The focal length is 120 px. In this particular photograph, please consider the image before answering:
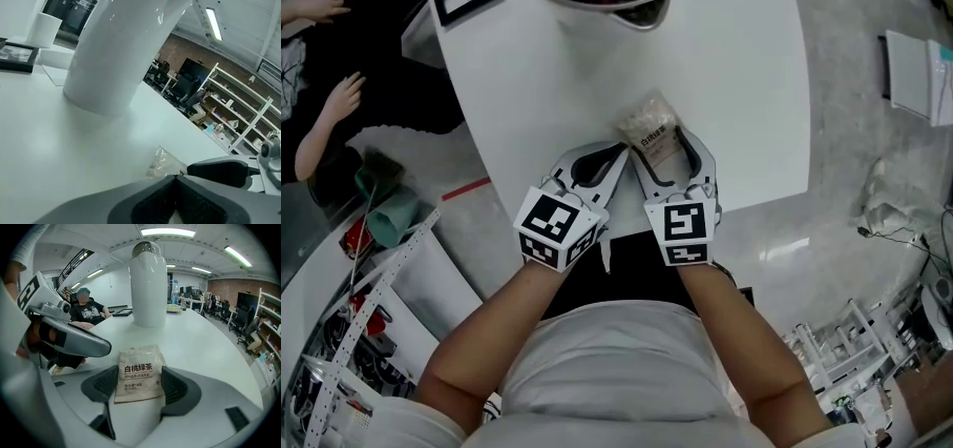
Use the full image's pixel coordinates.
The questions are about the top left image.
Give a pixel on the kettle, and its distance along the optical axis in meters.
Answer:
[122, 37], 0.159 meters

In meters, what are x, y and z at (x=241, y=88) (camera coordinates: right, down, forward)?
(3.225, -0.866, 2.895)

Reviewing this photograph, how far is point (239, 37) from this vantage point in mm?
2221

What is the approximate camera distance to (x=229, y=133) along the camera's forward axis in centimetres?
300.6

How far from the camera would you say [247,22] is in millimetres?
1548

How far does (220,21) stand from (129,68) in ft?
12.51

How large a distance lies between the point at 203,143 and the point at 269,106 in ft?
13.34

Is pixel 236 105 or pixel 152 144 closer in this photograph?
pixel 152 144

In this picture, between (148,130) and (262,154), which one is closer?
(262,154)

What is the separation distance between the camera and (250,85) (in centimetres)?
272.5

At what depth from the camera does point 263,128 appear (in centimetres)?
232.7

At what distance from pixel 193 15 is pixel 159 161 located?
442.4 centimetres

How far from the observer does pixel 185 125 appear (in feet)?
1.22

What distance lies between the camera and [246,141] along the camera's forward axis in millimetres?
2449

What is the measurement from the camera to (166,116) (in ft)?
1.20

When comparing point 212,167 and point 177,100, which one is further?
point 177,100

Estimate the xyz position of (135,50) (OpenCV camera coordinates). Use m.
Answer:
(-0.010, -0.093, 0.174)

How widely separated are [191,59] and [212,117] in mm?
2376
